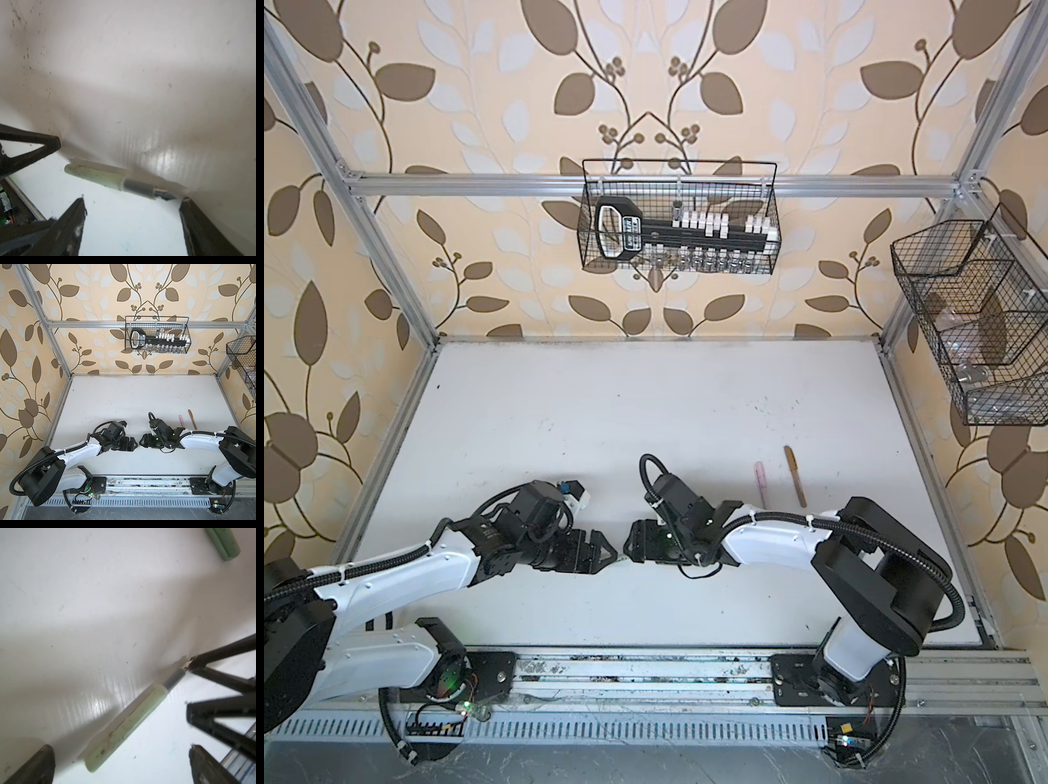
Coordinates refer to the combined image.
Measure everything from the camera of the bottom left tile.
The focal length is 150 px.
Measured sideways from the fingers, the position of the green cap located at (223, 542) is 10.3 cm to the right.
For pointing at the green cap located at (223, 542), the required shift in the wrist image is up.
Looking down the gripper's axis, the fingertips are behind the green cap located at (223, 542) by 12.8 cm.
